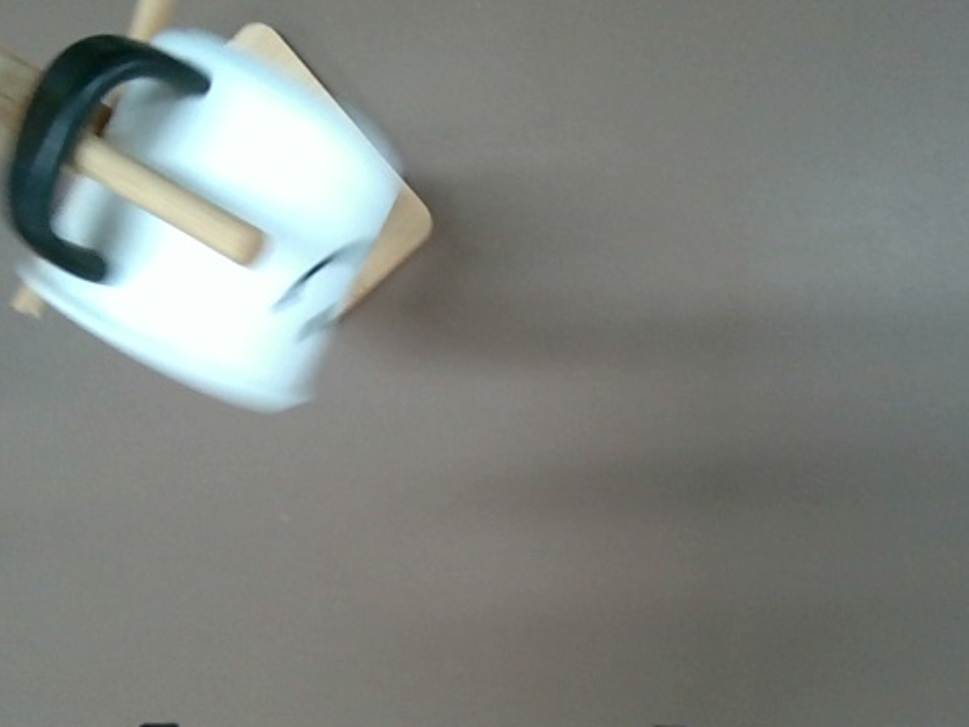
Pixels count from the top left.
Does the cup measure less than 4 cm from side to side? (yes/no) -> no
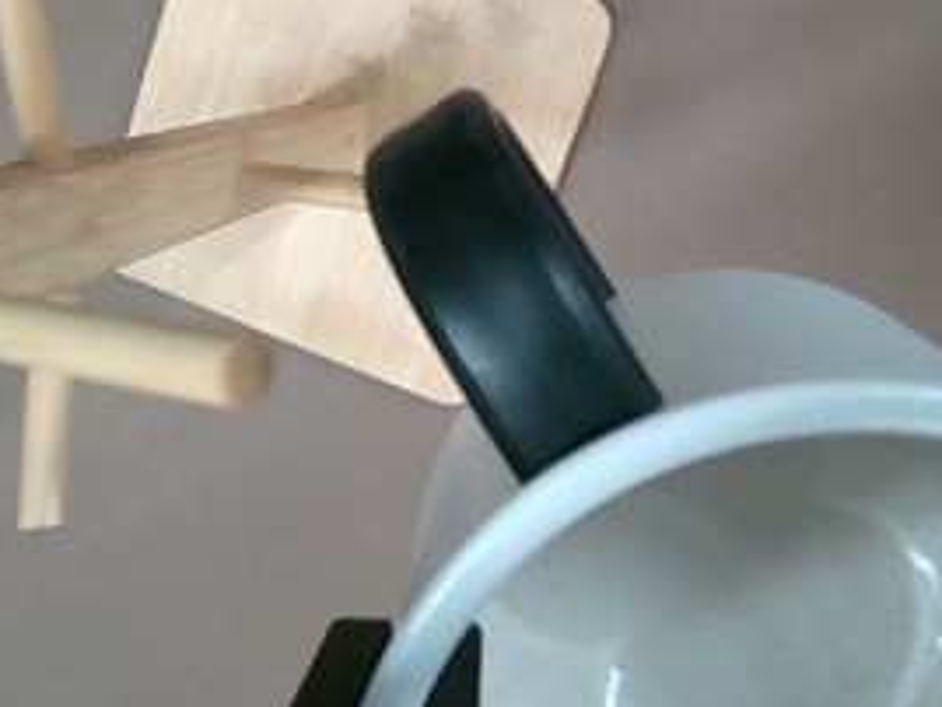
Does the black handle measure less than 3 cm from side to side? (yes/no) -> yes
